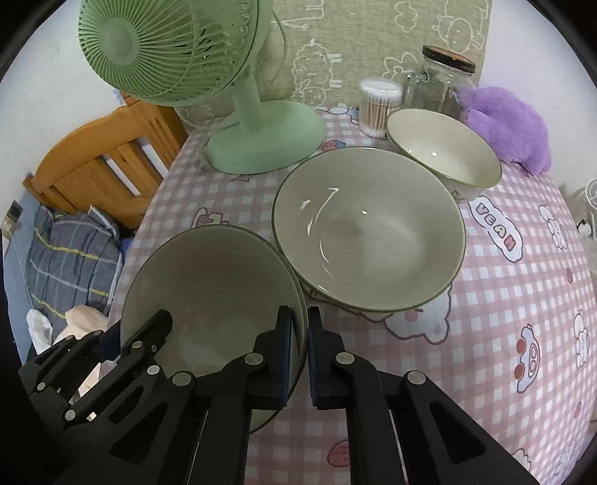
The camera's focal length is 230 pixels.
Pick the nearer of the spot at [356, 336] and the spot at [163, 213]. Tell me briefly. The spot at [356, 336] is the nearer one.
What's the depth to the spot at [266, 78]? Use metres. Tell me briefly. Looks like 0.285 metres.
Is the camera closer to the spot at [241, 195] than to the spot at [165, 93]? Reply YES or NO. NO
Find the distance between the spot at [444, 249] and the camera. Use metres. Tell me briefly. Maybe 0.126 metres.
